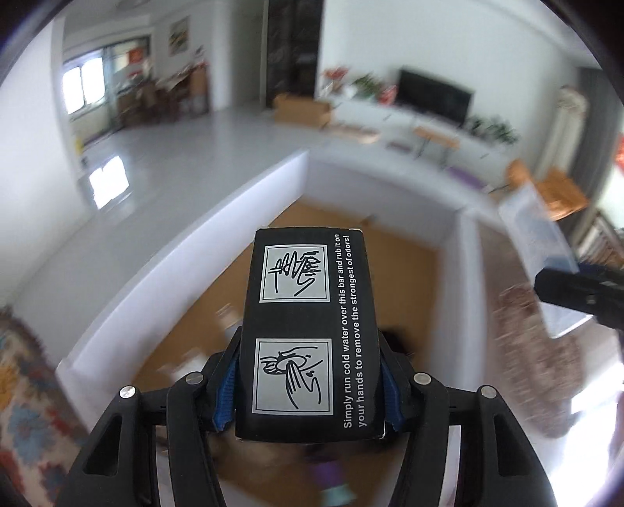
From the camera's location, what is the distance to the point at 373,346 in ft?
0.304

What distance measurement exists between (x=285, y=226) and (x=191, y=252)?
0.589 feet

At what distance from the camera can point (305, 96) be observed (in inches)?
92.26

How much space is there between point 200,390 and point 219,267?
26.3 cm

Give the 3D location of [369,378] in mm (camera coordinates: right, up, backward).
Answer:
(25, -42, -86)

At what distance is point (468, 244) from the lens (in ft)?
0.852

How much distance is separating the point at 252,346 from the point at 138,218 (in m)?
1.732

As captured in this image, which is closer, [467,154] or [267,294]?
[267,294]

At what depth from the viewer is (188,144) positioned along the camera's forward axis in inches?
87.75

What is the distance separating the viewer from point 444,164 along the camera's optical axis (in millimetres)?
2162

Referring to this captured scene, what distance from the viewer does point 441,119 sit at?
2.000 m

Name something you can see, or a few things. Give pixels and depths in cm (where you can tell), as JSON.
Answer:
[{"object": "patterned rug", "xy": [27, 390]}, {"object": "bin floor", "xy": [209, 296], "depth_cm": 30.1}, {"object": "black box", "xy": [310, 332], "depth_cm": 9.6}, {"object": "white-walled bin", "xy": [187, 269], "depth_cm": 25.8}, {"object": "TV", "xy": [432, 98], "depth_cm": 188.0}]

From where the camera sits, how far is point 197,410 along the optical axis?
62 mm

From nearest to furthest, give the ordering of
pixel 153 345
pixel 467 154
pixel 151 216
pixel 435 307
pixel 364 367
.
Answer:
pixel 364 367 < pixel 153 345 < pixel 435 307 < pixel 151 216 < pixel 467 154

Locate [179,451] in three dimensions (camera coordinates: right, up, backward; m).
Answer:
(-0.033, -0.047, -0.043)

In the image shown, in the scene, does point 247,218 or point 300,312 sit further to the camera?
point 247,218

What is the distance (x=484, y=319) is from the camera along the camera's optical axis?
0.967 feet

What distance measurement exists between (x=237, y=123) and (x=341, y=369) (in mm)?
3342
